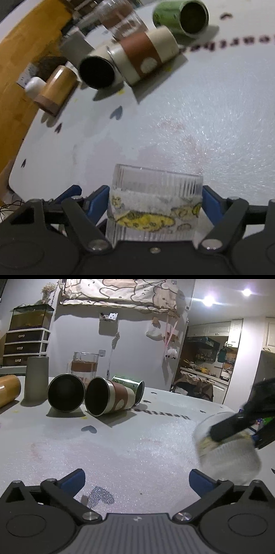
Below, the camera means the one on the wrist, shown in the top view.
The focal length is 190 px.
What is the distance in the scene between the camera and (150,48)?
0.910ft

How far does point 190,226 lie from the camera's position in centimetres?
11.4

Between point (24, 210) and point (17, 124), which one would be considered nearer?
point (24, 210)

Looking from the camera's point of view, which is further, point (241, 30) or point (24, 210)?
point (241, 30)

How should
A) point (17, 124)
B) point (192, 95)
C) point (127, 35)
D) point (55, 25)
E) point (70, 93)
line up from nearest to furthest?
point (192, 95)
point (127, 35)
point (70, 93)
point (17, 124)
point (55, 25)

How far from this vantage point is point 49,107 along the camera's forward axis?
44.0 centimetres

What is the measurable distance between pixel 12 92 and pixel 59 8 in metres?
0.754

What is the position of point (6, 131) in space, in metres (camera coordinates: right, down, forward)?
(-0.807, -0.042, 0.994)

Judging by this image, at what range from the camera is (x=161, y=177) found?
12.2cm

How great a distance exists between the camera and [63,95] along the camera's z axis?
0.470 metres

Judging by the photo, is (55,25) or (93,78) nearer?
(93,78)

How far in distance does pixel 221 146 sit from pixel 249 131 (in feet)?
0.116

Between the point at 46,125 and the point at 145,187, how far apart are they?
46.2 centimetres

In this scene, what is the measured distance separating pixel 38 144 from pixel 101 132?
0.259 m

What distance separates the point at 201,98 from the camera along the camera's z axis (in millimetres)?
240

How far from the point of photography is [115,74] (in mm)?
357

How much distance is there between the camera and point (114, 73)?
0.355m

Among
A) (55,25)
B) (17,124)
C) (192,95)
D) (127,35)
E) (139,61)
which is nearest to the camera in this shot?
(192,95)

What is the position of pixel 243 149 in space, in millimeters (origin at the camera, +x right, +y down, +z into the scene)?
(108, 12, 176)

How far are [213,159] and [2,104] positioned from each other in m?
1.212

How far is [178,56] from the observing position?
31.3cm

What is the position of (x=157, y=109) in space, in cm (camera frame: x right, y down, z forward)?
(2.9, -4.1, 27.6)

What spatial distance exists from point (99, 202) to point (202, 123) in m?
0.158
